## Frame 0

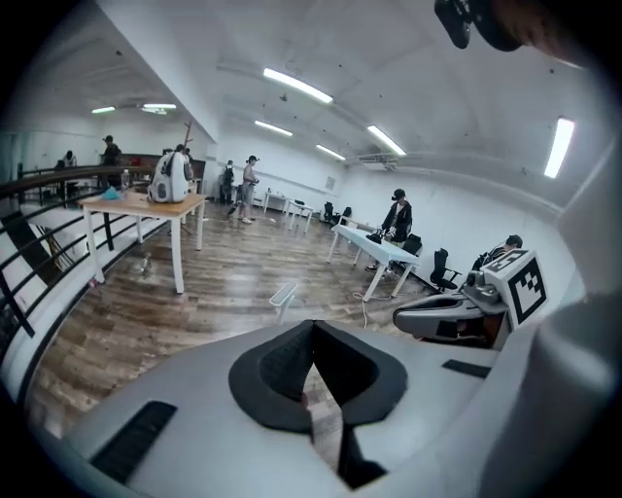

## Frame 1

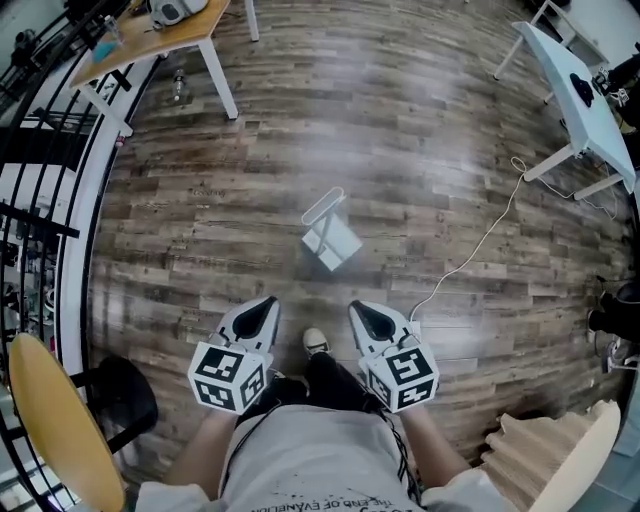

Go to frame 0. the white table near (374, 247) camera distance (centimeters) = 186
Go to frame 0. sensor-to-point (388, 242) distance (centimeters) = 239
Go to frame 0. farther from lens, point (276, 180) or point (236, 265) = point (276, 180)
